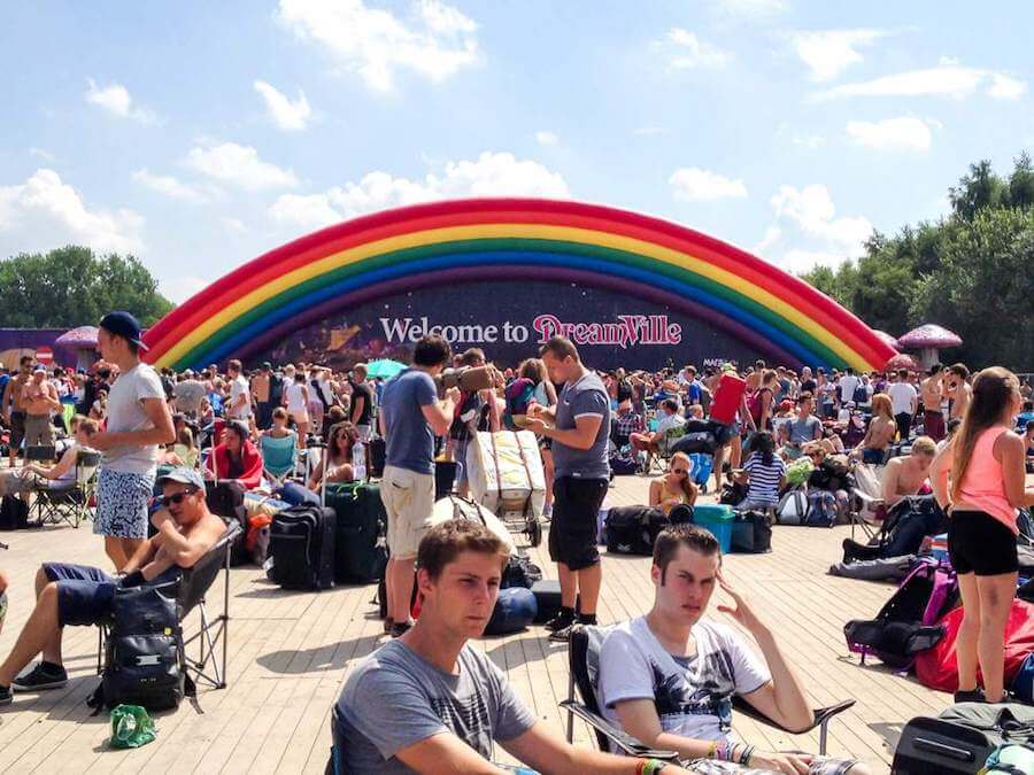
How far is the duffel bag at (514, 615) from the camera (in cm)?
704.3
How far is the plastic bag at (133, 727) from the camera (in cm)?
499.6
